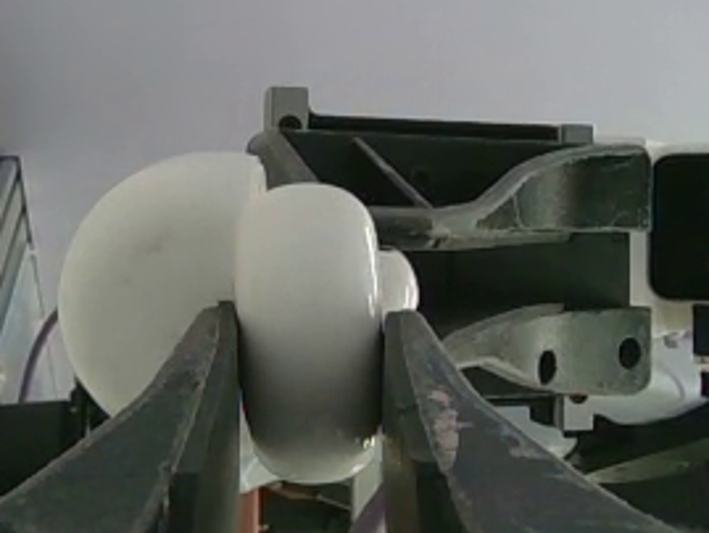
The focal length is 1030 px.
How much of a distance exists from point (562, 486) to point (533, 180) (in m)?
0.141

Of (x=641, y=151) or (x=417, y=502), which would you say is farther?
(x=641, y=151)

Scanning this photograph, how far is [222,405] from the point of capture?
0.340 feet

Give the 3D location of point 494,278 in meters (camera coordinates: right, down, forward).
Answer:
(0.033, 0.003, 0.249)

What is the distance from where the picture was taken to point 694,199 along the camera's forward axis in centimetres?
28.3

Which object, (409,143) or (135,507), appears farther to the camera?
(409,143)

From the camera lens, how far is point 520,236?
0.721 ft

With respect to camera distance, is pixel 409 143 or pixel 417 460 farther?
pixel 409 143

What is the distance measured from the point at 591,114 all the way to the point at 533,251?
0.632 m

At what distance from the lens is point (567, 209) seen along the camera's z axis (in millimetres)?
238

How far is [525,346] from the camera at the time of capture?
8.90 inches

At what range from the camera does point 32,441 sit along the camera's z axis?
551 millimetres

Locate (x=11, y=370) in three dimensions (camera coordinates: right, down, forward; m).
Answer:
(-0.249, 0.075, 0.747)

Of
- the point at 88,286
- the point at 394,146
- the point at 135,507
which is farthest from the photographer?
the point at 394,146

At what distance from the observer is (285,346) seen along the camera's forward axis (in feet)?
0.442

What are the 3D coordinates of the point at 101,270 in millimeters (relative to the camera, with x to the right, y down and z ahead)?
(-39, 0, 157)

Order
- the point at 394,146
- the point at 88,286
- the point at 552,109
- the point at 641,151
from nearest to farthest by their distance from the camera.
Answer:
the point at 88,286 → the point at 394,146 → the point at 641,151 → the point at 552,109

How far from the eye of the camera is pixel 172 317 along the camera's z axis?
156mm

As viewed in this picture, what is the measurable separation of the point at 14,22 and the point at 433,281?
0.608m

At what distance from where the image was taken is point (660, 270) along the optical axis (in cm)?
28.8

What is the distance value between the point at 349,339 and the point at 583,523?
0.063 metres

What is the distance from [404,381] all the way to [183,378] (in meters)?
0.024

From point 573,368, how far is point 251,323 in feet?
0.419
